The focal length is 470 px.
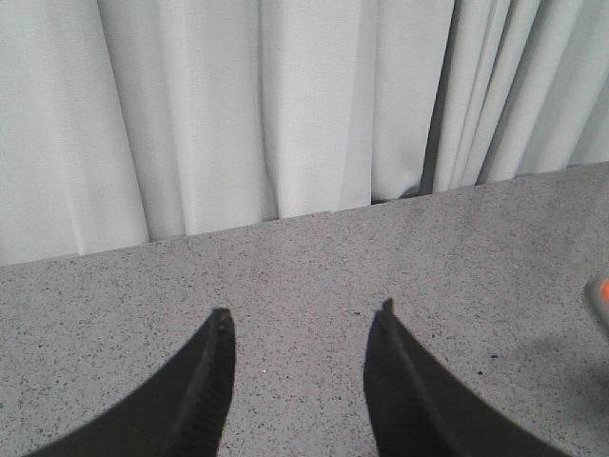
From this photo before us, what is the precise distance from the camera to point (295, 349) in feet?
1.38

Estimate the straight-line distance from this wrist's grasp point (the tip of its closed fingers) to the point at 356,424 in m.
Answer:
0.29

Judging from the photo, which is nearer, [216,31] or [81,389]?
[81,389]

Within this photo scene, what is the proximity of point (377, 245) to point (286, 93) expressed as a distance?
204 millimetres

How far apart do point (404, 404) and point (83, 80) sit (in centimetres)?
39.0

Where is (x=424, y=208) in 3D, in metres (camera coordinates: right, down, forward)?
(0.160, -0.002, 0.629)

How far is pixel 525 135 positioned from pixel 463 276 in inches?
11.28

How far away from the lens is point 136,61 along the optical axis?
0.43 metres

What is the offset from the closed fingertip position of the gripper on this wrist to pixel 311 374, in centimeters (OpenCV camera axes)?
(0.6, 10.7, 28.4)

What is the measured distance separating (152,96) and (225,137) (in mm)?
78

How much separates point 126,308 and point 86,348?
0.05 meters

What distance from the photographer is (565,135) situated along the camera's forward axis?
0.74 m

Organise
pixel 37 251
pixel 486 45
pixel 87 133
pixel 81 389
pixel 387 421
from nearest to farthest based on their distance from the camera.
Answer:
pixel 387 421
pixel 81 389
pixel 87 133
pixel 37 251
pixel 486 45

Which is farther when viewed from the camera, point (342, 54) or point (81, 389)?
point (342, 54)

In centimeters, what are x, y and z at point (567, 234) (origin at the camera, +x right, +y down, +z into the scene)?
(33.7, 3.2, 60.8)

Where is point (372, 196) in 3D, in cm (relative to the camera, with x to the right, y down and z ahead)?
(9.6, -1.9, 66.9)

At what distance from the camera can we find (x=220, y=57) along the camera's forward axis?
43.2cm

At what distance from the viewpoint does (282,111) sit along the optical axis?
0.51 m

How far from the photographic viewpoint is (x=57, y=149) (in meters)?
0.41

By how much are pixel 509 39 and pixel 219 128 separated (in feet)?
1.28

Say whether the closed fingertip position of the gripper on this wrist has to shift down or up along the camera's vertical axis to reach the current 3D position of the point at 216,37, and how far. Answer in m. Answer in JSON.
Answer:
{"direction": "up", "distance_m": 0.187}

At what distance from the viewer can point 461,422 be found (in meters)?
0.07

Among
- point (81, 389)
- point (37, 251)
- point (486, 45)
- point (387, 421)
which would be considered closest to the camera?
point (387, 421)

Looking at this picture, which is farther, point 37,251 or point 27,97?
point 37,251

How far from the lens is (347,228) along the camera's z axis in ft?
1.89

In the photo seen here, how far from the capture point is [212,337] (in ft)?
0.31

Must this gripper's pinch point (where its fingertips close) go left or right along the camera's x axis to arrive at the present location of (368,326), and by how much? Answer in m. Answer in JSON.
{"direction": "right", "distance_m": 0.061}
